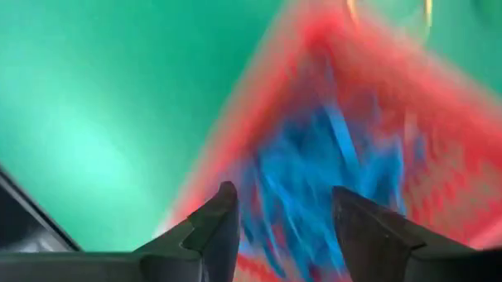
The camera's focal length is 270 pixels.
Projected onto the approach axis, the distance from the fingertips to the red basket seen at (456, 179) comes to four centimetres.
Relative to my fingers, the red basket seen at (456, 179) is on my right.
